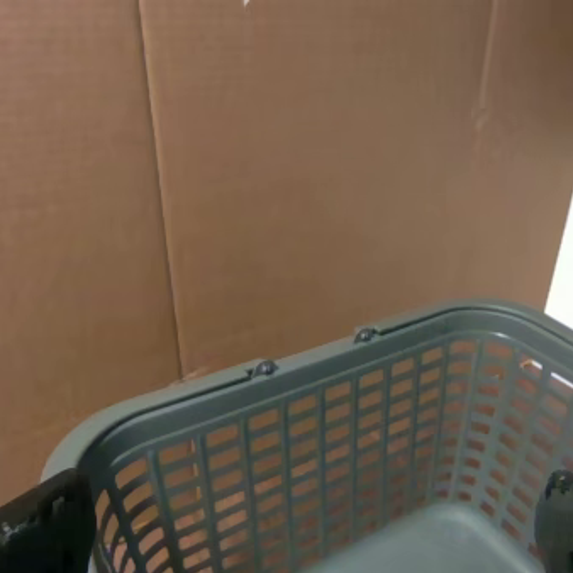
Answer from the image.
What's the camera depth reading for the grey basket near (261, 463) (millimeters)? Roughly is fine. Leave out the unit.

447

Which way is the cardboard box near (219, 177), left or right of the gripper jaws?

left

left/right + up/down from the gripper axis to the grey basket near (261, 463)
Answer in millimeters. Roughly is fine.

41 left, 239 down

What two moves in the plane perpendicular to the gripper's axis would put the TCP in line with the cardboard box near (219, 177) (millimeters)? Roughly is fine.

81 left, 38 down

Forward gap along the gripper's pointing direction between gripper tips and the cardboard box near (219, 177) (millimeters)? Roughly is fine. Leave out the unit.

407

